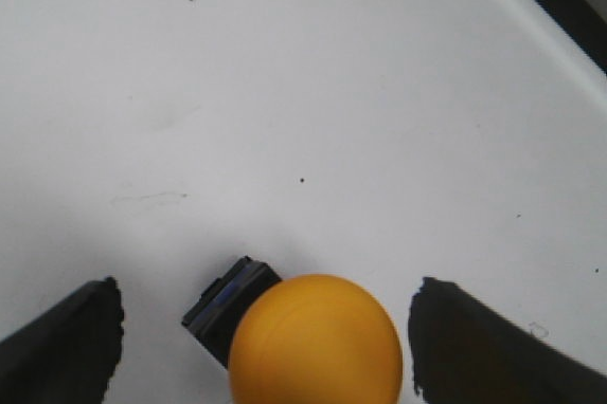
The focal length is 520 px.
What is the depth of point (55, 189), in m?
0.17
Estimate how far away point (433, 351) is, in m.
0.11
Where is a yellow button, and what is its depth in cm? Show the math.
Pixel: (316, 364)
Edges: (229, 369), (402, 369)
Size in pixels = 402 − 229 = 173 px
True size ≈ 3.8 cm
Distance from the camera = focal length × true size / size in pixels = 520 × 3.8 / 173 = 11.4 cm
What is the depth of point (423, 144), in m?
0.21
